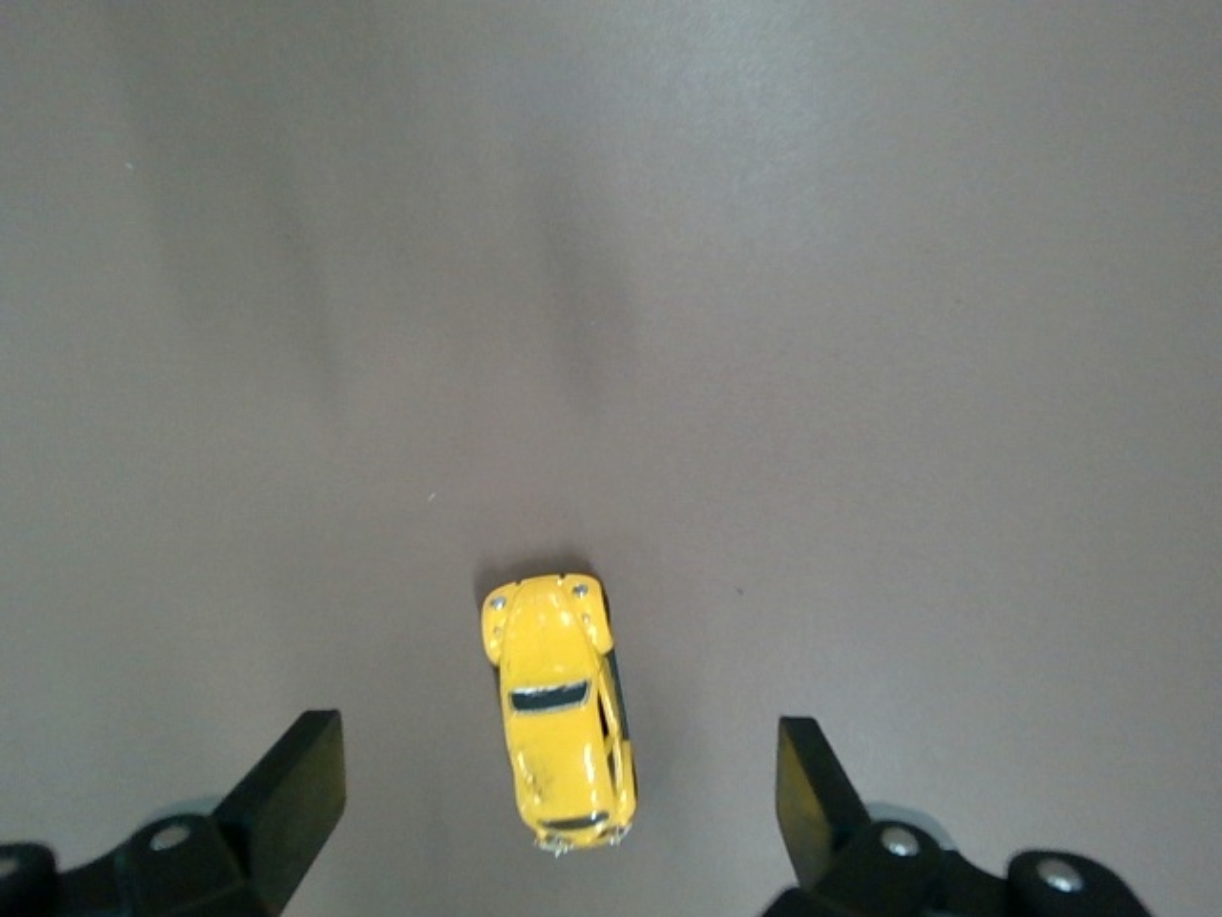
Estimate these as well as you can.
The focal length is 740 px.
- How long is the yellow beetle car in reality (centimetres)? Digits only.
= 10.5
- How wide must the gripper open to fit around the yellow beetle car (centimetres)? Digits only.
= 4.6
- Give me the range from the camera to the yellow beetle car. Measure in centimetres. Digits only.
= 26.4
